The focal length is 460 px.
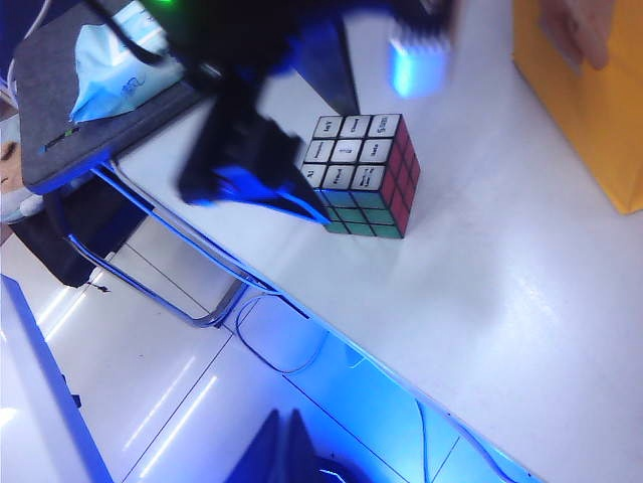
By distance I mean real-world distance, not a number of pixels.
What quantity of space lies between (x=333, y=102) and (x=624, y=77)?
0.15 metres

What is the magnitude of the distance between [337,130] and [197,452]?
117.8 centimetres

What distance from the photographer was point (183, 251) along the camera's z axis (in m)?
1.58

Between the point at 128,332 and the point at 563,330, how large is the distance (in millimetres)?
1502

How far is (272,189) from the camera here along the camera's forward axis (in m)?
0.19

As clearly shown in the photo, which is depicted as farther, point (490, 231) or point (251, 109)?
point (490, 231)

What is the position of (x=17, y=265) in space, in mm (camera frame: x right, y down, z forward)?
(-1292, 105, 1914)

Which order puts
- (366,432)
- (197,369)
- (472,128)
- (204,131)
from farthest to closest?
(197,369)
(366,432)
(472,128)
(204,131)

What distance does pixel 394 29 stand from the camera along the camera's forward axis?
0.16 meters

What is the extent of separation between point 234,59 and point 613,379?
23.2 centimetres

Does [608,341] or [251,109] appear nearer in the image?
[251,109]

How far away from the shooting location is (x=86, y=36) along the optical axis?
467 millimetres

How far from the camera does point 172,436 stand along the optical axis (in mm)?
1271

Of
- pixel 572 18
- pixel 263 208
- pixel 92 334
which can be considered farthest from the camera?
pixel 92 334

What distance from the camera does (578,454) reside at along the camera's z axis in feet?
0.71

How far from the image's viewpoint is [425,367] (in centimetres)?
26.0

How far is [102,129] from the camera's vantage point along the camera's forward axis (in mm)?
462

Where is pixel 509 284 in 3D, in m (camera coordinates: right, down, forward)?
(0.106, 0.026, 0.265)

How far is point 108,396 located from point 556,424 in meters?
1.48

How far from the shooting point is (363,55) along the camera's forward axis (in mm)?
407

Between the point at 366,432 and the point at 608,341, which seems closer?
the point at 608,341

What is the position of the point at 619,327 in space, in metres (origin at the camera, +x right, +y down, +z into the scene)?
(0.149, 0.045, 0.234)

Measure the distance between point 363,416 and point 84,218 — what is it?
30.58 inches
